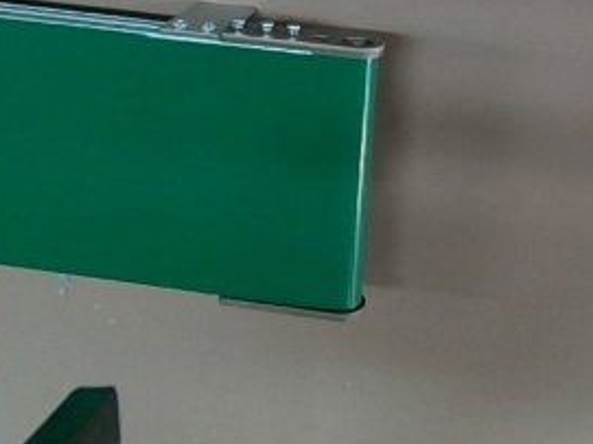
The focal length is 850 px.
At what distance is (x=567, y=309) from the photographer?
53.2 cm

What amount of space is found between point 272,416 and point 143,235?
198 millimetres

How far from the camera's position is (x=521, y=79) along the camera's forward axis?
0.471 meters

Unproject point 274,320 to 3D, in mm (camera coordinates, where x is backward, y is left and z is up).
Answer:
(-591, 13, -65)

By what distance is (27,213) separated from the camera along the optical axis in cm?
50.8

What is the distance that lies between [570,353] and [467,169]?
14.5 cm

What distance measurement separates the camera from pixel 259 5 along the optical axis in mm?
492

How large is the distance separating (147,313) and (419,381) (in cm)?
19.0

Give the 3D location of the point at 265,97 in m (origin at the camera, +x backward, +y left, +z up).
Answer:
(-0.441, 0.015, 0.065)

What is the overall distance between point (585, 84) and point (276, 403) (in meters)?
0.312

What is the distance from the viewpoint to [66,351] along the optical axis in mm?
645

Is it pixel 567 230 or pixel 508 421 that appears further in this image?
pixel 508 421

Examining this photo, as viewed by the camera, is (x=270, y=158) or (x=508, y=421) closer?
(x=270, y=158)

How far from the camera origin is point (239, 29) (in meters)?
0.441

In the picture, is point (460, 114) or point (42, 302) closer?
point (460, 114)

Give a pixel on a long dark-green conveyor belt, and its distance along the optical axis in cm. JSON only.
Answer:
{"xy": [33, 147], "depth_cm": 48.8}

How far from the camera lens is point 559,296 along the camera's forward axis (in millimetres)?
529

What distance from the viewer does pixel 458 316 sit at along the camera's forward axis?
0.554 meters
